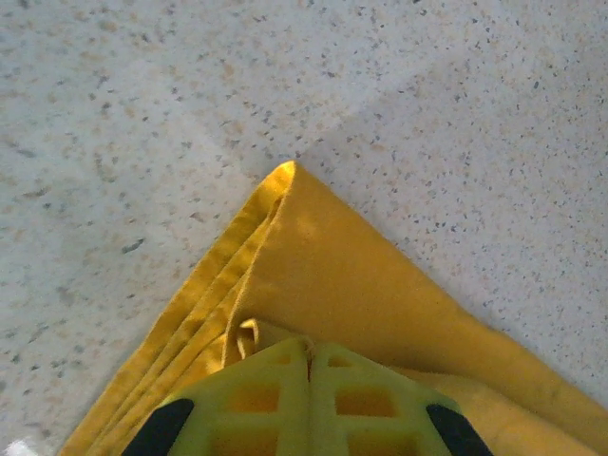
> Which lies at a shorter distance from the camera: the spot at 356,167 or the spot at 36,144?
A: the spot at 36,144
B: the spot at 356,167
A
> Which lies at a shorter distance from the camera: the spot at 519,186 or the spot at 401,127?
A: the spot at 401,127
B: the spot at 519,186
A
> Which lies at a shorter distance from the camera: the spot at 108,417 or the spot at 538,372?
A: the spot at 108,417
B: the spot at 538,372
A
> Camera-to-spot at 360,162 range?
A: 16.9 cm
B: 8.6 cm
A
> Give the 3D distance separating the spot at 360,162 and the spot at 538,372.
A: 19.5 cm
B: 37.0 cm
C: 70.3 cm
A
> How far are the spot at 401,127 and the spot at 356,167 from each other?
A: 6.1 cm
B: 11.3 cm
C: 20.9 cm
D: 3.3 cm
D
